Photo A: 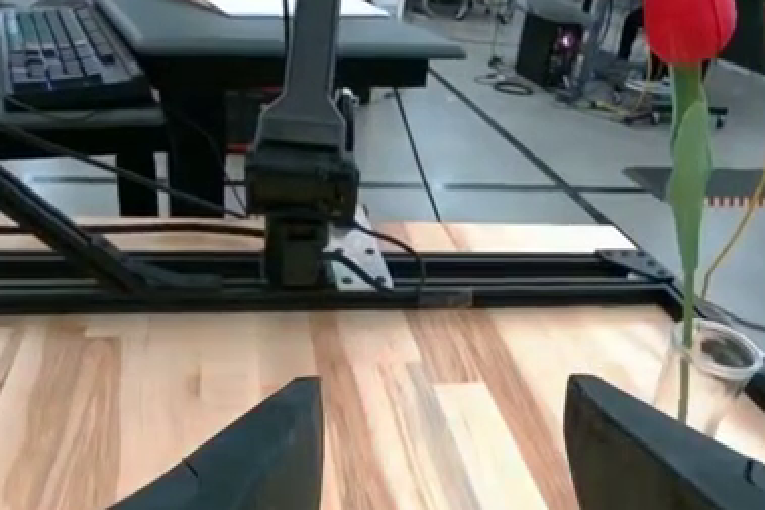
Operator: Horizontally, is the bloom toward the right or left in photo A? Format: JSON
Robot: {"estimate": "right"}
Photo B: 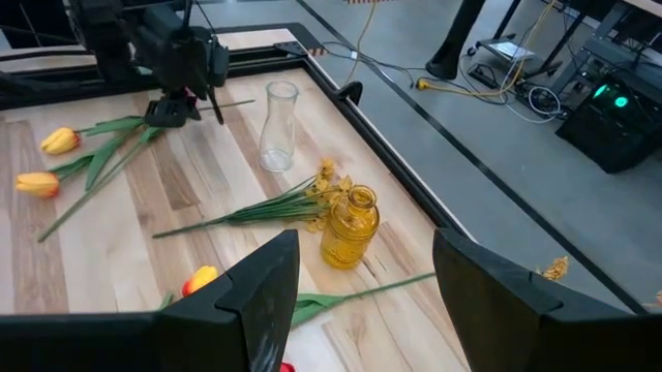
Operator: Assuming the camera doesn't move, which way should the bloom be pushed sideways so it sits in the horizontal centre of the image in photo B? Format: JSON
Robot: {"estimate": "right"}
